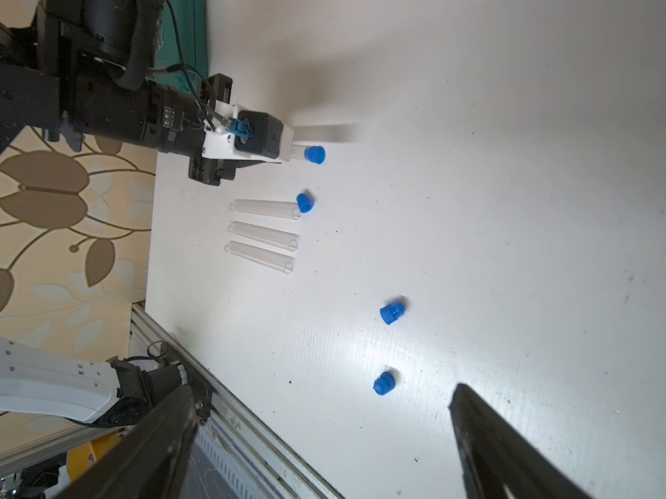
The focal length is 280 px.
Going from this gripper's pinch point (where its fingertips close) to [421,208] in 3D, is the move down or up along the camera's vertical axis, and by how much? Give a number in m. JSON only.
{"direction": "up", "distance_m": 0.084}

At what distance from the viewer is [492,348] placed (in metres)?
0.234

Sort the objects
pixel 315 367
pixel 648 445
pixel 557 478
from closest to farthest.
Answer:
pixel 557 478 < pixel 648 445 < pixel 315 367

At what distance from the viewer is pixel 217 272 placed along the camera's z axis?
468 mm

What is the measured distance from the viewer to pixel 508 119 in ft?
0.743

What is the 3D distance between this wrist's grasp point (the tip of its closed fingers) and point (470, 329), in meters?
0.190

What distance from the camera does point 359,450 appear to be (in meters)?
0.306

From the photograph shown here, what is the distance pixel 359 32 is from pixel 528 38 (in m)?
0.164

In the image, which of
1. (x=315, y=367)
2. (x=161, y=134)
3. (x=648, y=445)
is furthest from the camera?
(x=315, y=367)

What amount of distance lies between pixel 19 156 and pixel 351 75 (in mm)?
657

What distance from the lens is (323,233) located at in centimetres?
33.4

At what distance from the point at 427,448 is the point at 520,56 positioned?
0.317m

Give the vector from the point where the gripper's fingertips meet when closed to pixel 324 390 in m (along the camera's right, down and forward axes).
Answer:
(-0.006, 0.106, 0.237)

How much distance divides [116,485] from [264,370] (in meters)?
0.357

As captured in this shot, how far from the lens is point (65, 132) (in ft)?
0.706

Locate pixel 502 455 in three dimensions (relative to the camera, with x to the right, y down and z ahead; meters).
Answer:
(0.042, 0.048, 0.074)

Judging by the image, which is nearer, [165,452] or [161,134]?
[165,452]

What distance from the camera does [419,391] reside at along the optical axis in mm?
268

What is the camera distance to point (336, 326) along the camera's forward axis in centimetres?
32.3

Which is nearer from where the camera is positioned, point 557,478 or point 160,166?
point 557,478

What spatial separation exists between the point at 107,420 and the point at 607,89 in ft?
2.194

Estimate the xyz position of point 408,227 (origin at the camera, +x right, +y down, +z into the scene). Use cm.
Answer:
(7.2, -2.0, 27.3)

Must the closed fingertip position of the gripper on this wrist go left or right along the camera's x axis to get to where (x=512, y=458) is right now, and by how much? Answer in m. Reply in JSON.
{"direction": "right", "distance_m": 0.048}

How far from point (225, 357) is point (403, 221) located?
0.359m

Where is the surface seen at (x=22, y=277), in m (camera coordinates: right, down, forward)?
(-0.641, 0.055, 0.538)

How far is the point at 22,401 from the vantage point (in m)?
0.326
